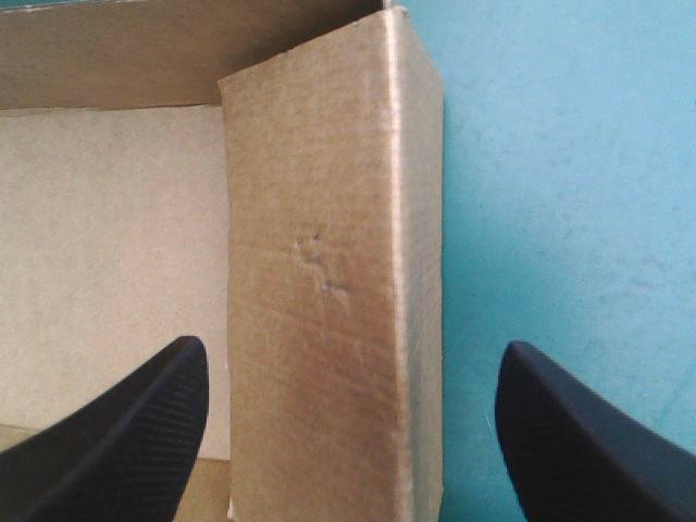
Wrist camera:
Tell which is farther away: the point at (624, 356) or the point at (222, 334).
The point at (222, 334)
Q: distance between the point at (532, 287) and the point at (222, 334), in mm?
146mm
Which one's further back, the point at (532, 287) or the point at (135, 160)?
The point at (135, 160)
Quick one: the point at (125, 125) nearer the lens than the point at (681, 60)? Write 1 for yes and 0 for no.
0
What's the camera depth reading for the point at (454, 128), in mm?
236mm
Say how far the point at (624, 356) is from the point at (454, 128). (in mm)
118mm
